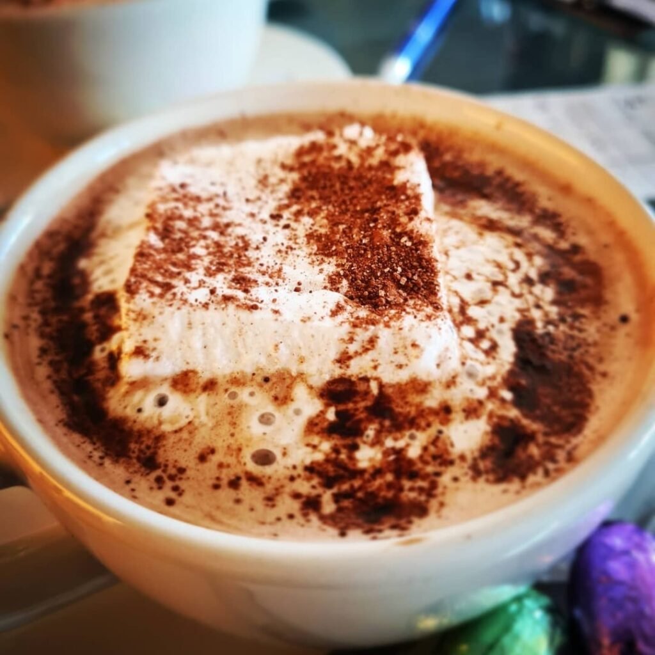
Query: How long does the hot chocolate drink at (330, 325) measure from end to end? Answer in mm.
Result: 103 mm
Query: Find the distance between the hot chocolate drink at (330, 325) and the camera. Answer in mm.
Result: 179 mm
